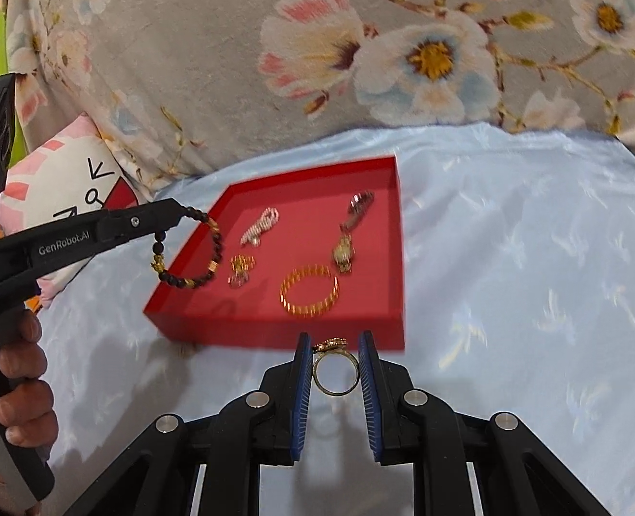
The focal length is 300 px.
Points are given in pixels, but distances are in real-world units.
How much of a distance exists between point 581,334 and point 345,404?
199 millimetres

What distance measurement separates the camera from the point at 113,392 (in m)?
0.242

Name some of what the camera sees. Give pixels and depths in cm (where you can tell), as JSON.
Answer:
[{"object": "dark chain", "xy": [359, 208]}, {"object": "pearl strand", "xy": [260, 228]}, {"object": "dark bead bracelet", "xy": [195, 254]}, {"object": "gold watch", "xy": [344, 254], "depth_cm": 28.9}, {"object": "gold ring", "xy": [335, 372]}, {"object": "grey floral blanket", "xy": [383, 42], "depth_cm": 33.2}]

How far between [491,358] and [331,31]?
0.437m

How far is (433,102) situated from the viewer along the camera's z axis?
392 millimetres

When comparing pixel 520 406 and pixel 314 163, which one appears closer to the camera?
pixel 520 406

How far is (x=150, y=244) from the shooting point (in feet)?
1.532

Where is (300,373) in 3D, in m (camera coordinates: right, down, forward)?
(-0.006, 0.037, 0.091)

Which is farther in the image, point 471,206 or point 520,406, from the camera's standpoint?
point 471,206

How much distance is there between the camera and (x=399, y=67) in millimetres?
359

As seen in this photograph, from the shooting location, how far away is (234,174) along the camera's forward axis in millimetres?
532

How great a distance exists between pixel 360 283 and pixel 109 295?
0.391 metres

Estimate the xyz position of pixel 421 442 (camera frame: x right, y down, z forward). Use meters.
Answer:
(0.025, 0.046, 0.060)

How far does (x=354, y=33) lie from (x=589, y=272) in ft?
1.358

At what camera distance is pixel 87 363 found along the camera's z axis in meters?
0.285

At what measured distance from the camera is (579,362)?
0.485ft

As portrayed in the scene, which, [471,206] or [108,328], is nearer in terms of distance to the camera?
[471,206]

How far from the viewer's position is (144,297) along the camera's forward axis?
35.7cm
